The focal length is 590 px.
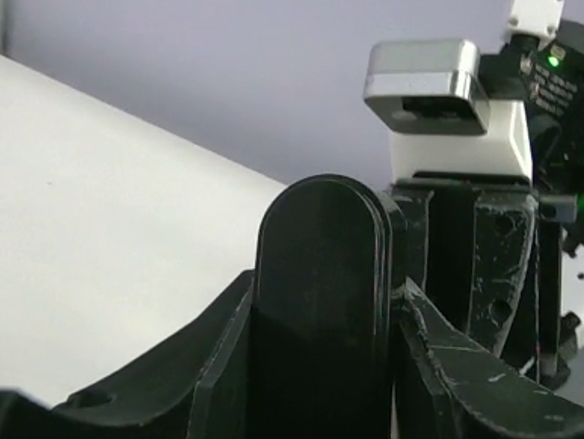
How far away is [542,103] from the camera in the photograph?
10.56 inches

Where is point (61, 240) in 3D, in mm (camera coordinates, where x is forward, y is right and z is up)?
(591, -227, -21)

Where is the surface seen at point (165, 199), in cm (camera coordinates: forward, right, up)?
(69.2, -14.6, 2.3)

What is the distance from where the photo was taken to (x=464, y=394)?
0.075 metres

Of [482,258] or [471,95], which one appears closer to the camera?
[471,95]

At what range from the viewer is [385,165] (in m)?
0.791

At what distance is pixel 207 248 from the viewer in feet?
2.132

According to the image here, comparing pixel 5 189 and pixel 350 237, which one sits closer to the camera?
pixel 350 237

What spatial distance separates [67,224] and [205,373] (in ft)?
1.870

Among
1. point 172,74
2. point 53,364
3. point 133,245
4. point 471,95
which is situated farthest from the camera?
point 172,74

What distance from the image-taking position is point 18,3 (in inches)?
33.04

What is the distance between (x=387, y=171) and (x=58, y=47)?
19.74 inches

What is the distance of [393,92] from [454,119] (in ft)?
0.084

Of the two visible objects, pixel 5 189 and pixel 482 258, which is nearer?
pixel 482 258

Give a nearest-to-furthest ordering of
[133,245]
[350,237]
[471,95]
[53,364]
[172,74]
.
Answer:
[350,237] → [471,95] → [53,364] → [133,245] → [172,74]

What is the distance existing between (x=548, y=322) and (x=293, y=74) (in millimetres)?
588

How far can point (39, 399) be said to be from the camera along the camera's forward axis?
1.495 feet

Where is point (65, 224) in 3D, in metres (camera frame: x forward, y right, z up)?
(0.612, -0.231, -0.005)

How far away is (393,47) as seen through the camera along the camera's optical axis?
21.8cm

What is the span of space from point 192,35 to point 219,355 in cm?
74.8

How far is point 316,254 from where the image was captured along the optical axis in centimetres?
10.9

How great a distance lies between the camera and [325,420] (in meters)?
0.108

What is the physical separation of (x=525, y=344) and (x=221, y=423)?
174mm
